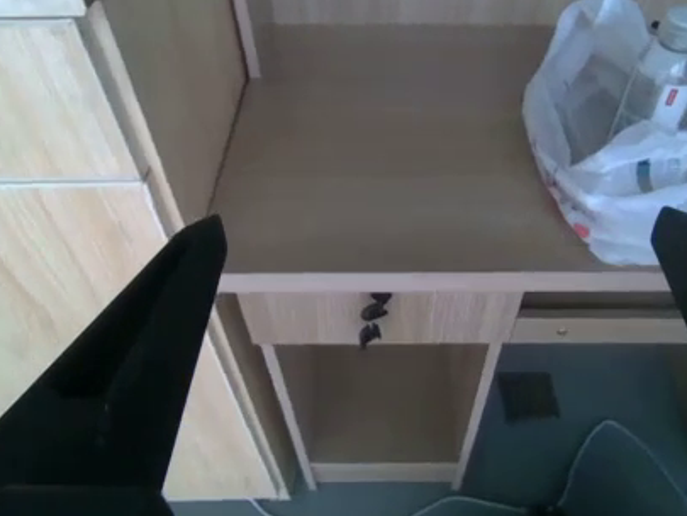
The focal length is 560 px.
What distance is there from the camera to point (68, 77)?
1.163 feet

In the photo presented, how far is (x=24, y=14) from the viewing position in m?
0.324

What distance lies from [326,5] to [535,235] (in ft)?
1.381

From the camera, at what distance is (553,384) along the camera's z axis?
1.037 m

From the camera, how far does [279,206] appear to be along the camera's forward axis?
536 mm

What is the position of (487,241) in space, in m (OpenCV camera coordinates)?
(0.131, -0.014, 0.498)

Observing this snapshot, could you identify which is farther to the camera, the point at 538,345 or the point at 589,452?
the point at 538,345

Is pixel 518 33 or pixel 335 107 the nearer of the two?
pixel 335 107

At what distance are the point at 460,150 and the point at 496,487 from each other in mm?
644

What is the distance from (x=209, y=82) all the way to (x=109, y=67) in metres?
0.179

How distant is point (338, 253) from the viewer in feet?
1.632

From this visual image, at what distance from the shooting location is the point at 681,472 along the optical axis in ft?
3.061

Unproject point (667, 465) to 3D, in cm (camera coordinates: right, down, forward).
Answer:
(57.1, 36.7, 94.0)

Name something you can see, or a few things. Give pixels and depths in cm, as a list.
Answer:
- bag (631, 168): 42.8 cm

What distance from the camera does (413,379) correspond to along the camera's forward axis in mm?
966

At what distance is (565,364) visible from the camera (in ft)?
3.478

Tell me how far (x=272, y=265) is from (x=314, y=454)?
0.509 meters

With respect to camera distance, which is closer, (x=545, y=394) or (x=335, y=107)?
(x=335, y=107)
